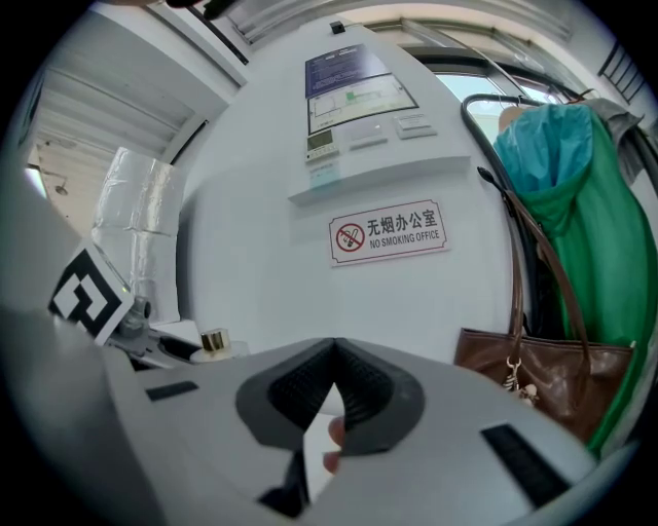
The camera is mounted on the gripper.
Estimate the camera's range to the spot at (351,300). Reply in plain English. Answer: 32.6 centimeters or so.
Find the depth of the no-smoking sign at (389,235). Reply in plain English. Answer: The no-smoking sign at (389,235) sits about 31.2 centimeters away.
Find the depth of the spot at (399,146). Reply in plain English. Answer: That's 27.0 centimeters.
Identify whichever of the spot at (346,219) and the spot at (405,293) lies farther from the camera. Reply in plain English. Answer: The spot at (346,219) is the farther one.
How far does the spot at (428,254) lie from the point of view of this shot? Reply in plain English. Answer: I'd estimate 28.1 centimeters.
